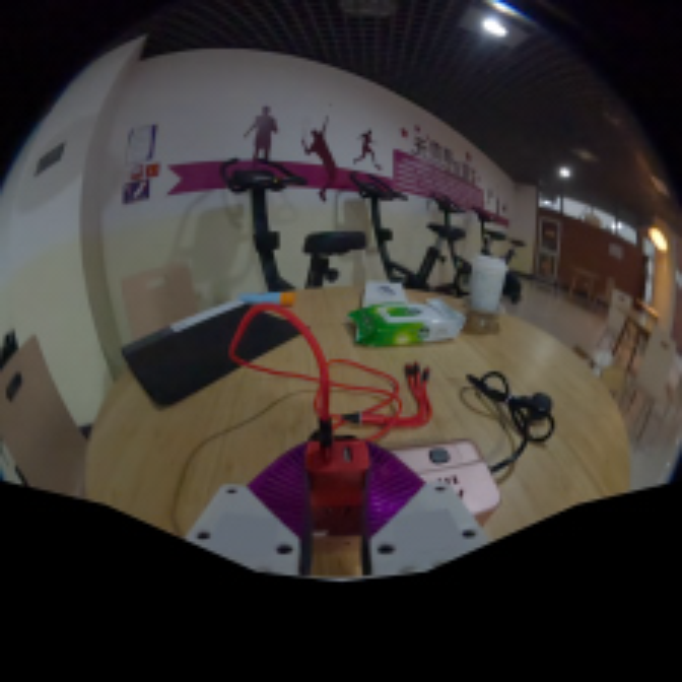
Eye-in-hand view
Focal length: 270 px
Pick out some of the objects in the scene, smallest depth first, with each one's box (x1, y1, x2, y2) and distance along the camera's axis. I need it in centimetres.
pink power strip: [393, 441, 502, 524], 18.1 cm
black power cord: [466, 371, 554, 472], 26.8 cm
red charging cable: [228, 304, 432, 441], 28.1 cm
black laptop: [122, 301, 298, 405], 36.5 cm
green wet wipes package: [350, 304, 466, 347], 45.9 cm
plastic cup: [469, 256, 508, 314], 49.0 cm
white box: [362, 280, 408, 308], 64.5 cm
wooden chair: [122, 262, 198, 341], 100.4 cm
exercise bike: [219, 158, 365, 292], 101.8 cm
exercise bike: [350, 170, 466, 292], 191.6 cm
exercise bike: [432, 192, 472, 298], 289.0 cm
exercise bike: [472, 207, 527, 304], 357.6 cm

